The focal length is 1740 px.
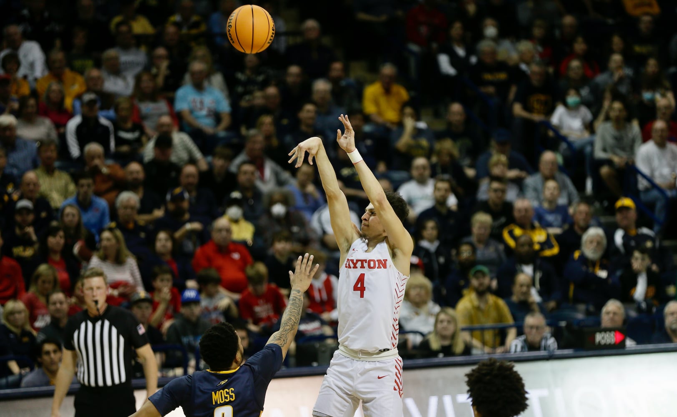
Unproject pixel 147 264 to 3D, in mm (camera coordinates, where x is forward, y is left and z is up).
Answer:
(21562, 2368, -692)

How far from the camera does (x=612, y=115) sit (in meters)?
28.9

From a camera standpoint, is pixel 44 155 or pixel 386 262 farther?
pixel 44 155

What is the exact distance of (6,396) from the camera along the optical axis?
15.1 m

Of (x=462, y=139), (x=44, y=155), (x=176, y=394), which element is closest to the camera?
(x=176, y=394)

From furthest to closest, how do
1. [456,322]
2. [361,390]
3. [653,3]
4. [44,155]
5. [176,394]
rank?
[653,3], [44,155], [456,322], [361,390], [176,394]

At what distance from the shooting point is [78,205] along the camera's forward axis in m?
22.7

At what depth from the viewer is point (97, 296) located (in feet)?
46.2

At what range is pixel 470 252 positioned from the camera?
23203 mm

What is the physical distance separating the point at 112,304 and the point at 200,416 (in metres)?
9.86

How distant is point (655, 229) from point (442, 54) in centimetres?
663

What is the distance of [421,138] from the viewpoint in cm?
2867

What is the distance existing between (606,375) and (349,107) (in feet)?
43.8

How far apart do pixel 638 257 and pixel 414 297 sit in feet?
13.0

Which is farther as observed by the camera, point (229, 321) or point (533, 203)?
point (533, 203)

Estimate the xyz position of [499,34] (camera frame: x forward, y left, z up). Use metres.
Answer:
(34.44, -3.19, 3.45)

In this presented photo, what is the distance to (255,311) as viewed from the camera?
20.8 meters

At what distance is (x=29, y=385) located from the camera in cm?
1716

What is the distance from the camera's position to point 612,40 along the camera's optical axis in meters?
33.6

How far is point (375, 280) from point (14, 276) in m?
8.93

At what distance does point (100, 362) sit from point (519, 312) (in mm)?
8926

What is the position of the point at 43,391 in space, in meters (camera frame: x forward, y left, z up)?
(15.35, 2.61, -1.62)

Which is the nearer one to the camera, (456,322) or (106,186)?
(456,322)
